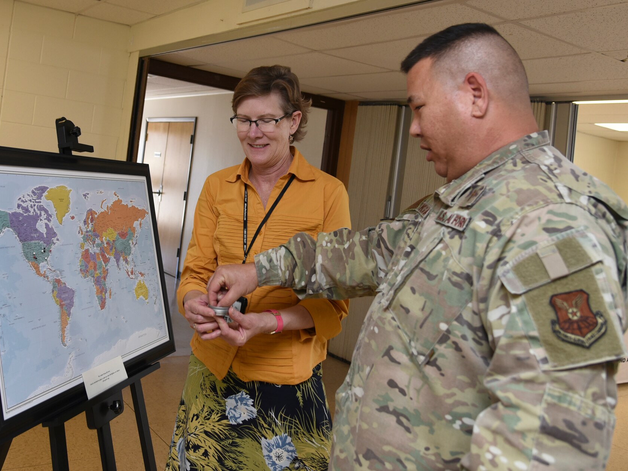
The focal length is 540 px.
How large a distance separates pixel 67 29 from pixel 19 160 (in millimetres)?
3139

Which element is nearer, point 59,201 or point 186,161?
point 59,201

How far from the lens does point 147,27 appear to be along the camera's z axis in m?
4.01

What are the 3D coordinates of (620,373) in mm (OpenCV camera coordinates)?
(2912, 1312, 5149)

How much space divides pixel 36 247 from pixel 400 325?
3.11 ft

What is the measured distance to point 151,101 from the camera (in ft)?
29.0

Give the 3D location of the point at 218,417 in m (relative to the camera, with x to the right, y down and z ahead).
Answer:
(-0.29, 0.54, 1.60)

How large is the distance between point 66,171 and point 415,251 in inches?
41.0

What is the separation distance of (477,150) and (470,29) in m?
0.20

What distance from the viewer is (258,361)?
5.09 ft

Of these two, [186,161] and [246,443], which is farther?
[186,161]

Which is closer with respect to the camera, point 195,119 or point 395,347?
point 395,347

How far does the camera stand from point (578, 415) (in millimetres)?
656

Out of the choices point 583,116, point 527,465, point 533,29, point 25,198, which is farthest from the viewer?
point 583,116

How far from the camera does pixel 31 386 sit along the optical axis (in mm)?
1251

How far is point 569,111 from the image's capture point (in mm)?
3397

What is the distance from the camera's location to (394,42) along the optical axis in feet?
9.12

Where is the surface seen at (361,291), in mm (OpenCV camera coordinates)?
(110, 130, 1258)

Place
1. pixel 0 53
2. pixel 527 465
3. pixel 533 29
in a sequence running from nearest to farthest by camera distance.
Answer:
pixel 527 465 → pixel 533 29 → pixel 0 53

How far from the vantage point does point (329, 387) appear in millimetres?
4167

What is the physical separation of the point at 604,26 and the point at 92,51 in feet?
11.4

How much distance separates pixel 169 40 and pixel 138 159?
5550 mm

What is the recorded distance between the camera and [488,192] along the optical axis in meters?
0.85
